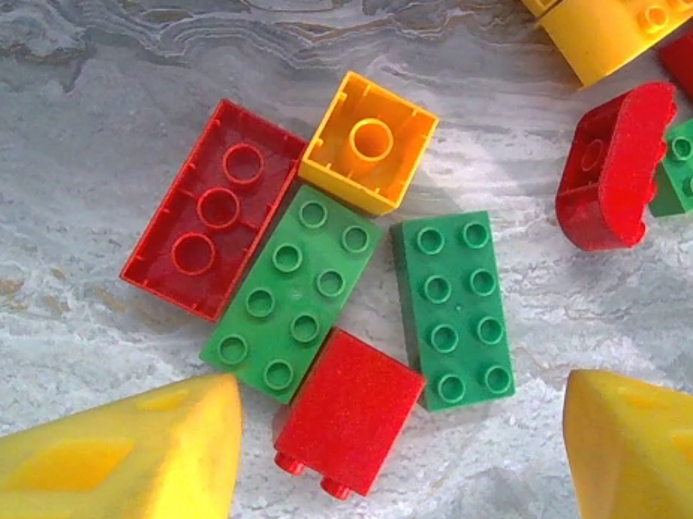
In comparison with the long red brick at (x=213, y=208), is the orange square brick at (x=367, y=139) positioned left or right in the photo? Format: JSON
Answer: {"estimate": "right"}
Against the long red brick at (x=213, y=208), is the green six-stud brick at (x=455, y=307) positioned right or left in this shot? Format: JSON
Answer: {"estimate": "right"}
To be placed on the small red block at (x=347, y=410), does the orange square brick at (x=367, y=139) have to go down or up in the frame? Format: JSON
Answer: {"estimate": "down"}
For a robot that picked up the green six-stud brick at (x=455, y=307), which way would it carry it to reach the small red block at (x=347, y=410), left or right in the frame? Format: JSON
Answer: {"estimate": "left"}
